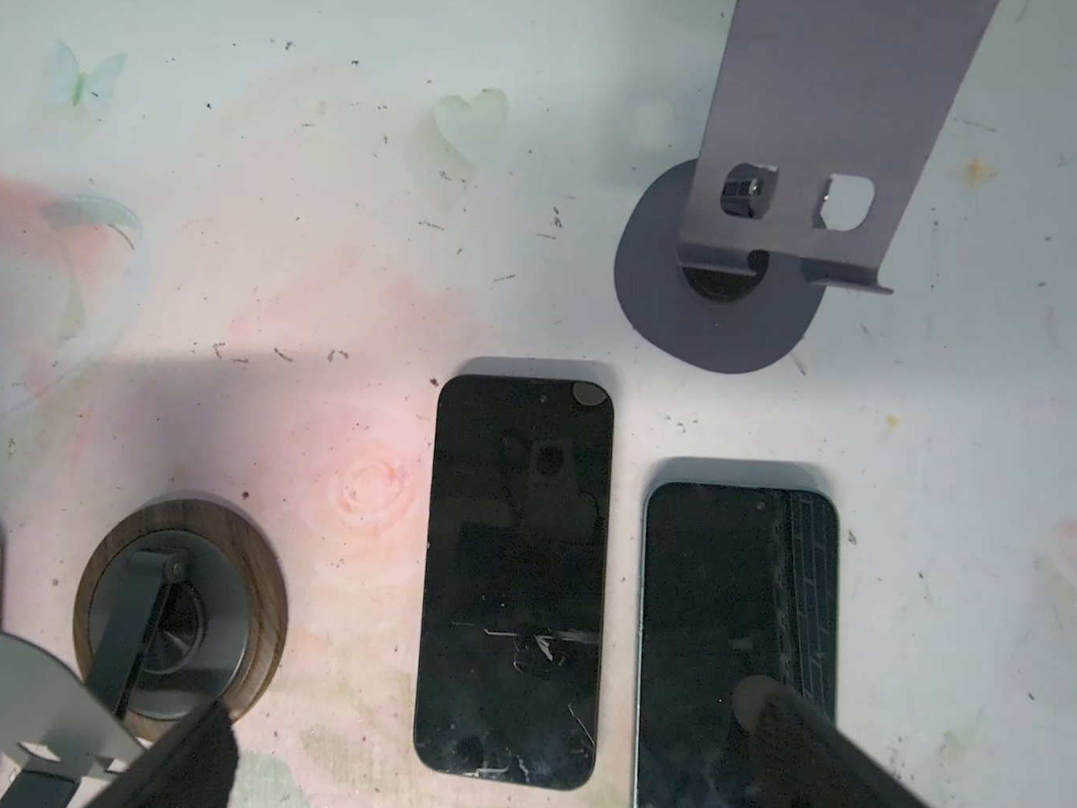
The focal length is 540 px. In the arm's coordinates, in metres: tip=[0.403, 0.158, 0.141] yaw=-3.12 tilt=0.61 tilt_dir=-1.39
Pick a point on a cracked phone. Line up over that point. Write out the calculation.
Cracked phone: pixel (508, 675)
Going straight down, the gripper lands at: (518, 591)
Gap right in the picture: about -0.005 m
Gap up in the picture: about -0.030 m
Picture right, in the arm's axes = (cos(yaw), sin(yaw)) = (cos(-3.12), sin(-3.12)) = (-1.000, -0.022)
Picture up, in the arm's axes = (-sin(yaw), cos(yaw)) = (0.022, -1.000)
Move = gap right * picture right + gap up * picture up = -0.005 * (-1.000, -0.022) + (-0.030) * (0.022, -1.000) = (0.004, 0.030) m
Goal = tip + move = (0.403, 0.158) + (0.004, 0.030) = (0.407, 0.188) m
Length of the move = sqrt(0.004^2 + 0.030^2) = 0.030 m
Lined up already (within 0.02 m)? 0.030 >= 0.02, so no
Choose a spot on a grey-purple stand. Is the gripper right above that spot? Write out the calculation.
Grey-purple stand: pixel (857, 30)
Going straight down, the gripper lands at: (518, 591)
Gap right in the picture: about 0.091 m
Gap up in the picture: about 0.145 m
Picture right, in the arm's axes = (cos(yaw), sin(yaw)) = (cos(-3.12), sin(-3.12)) = (-1.000, -0.022)
Picture up, in the arm's axes = (-sin(yaw), cos(yaw)) = (0.022, -1.000)
Move = gap right * picture right + gap up * picture up = 0.091 * (-1.000, -0.022) + 0.145 * (0.022, -1.000) = (-0.088, -0.147) m
Goal = tip + move = (0.403, 0.158) + (-0.088, -0.147) = (0.315, 0.011) m
Length of the move = sqrt((-0.088)^2 + (-0.147)^2) = 0.171 m
Lined up (within 0.02 m)? 0.171 >= 0.02, so no
